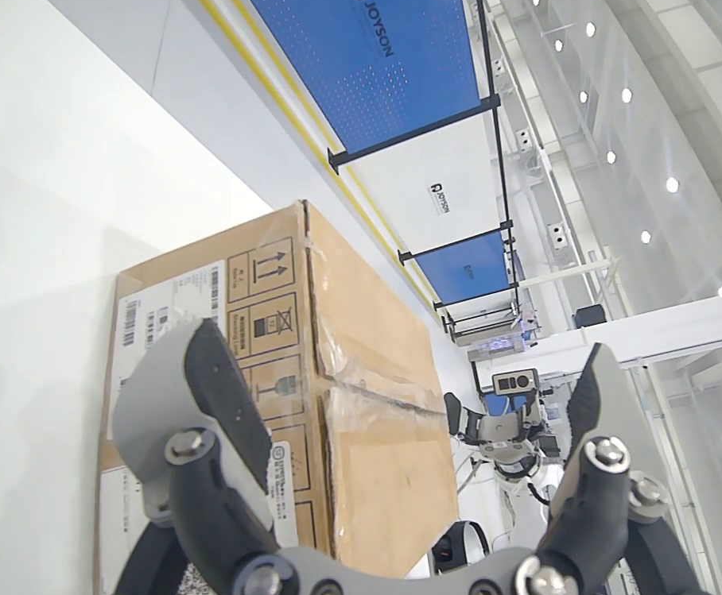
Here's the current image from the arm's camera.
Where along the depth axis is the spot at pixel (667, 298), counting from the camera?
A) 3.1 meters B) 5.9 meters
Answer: B) 5.9 meters
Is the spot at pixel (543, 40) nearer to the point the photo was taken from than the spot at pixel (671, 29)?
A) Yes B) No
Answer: B) No
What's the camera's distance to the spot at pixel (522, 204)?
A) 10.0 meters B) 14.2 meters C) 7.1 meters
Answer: C) 7.1 meters
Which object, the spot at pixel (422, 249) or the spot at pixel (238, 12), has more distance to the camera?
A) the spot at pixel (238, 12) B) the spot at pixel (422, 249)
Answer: B) the spot at pixel (422, 249)
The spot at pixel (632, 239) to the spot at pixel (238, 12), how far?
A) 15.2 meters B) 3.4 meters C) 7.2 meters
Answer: C) 7.2 meters
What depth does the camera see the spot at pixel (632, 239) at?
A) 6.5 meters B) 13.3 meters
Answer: A) 6.5 meters
